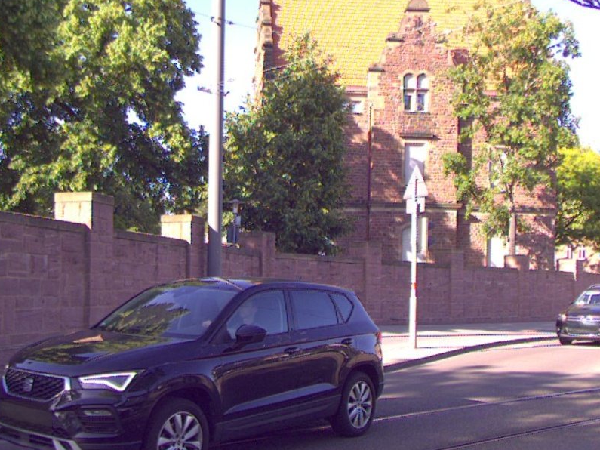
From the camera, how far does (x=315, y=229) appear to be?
25525mm

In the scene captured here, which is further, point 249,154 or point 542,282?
point 542,282

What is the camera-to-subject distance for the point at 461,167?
4114 cm

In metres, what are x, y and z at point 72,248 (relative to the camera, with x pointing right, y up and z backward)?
(-3.83, -0.37, -12.21)

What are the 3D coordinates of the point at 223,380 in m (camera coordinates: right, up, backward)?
(-0.68, -1.32, -6.44)

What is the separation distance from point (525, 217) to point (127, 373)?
43.1 m

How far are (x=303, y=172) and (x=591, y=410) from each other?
17870 millimetres

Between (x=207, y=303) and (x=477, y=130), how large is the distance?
40.1m

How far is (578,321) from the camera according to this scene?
20.9 metres

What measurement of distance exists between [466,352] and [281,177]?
11.6 metres

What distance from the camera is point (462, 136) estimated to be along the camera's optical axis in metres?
46.0

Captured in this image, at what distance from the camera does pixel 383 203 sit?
44199mm

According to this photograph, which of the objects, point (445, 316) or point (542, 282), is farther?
point (542, 282)

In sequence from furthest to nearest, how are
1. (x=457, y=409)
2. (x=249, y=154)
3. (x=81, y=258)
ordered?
(x=249, y=154)
(x=81, y=258)
(x=457, y=409)

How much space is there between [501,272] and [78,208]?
21.9 m

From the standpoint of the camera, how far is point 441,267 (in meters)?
27.9

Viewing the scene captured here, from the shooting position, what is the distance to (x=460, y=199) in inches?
1787

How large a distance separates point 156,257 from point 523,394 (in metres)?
7.76

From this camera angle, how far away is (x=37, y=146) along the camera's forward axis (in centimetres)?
3278

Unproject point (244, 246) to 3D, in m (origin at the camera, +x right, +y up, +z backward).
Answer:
(-1.53, -0.57, -20.22)

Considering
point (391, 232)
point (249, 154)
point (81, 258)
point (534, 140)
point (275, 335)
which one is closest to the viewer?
point (275, 335)

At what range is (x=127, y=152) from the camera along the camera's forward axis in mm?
33156

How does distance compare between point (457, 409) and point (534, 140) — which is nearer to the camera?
point (457, 409)
